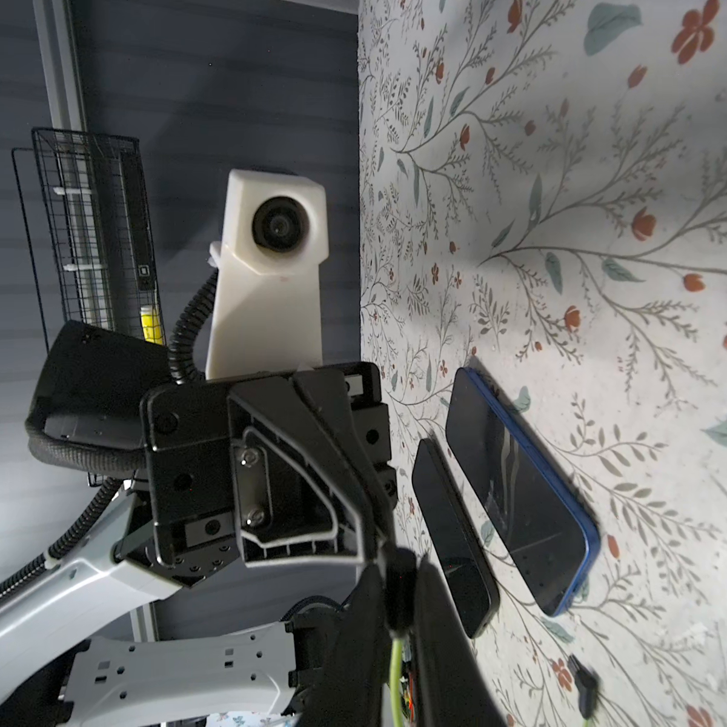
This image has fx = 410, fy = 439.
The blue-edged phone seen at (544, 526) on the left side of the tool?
No.
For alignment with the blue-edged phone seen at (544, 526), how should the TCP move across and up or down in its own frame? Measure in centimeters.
It's 7.5 centimeters right and 8.7 centimeters down in the gripper's frame.
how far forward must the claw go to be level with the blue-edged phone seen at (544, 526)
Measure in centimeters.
That'd be 9.8 centimeters.
